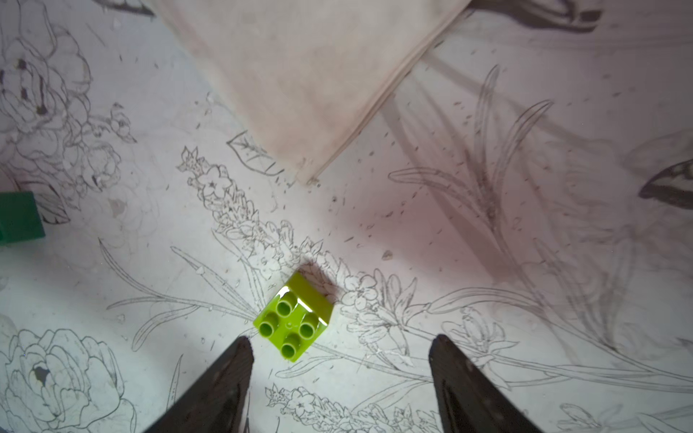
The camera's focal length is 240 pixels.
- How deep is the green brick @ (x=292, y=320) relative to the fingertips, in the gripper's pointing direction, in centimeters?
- Around 3.1 cm forward.
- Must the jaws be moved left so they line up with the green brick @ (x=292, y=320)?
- yes
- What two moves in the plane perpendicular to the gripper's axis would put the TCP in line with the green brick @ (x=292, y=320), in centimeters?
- You'd move 2.7 cm left and 2.1 cm down.
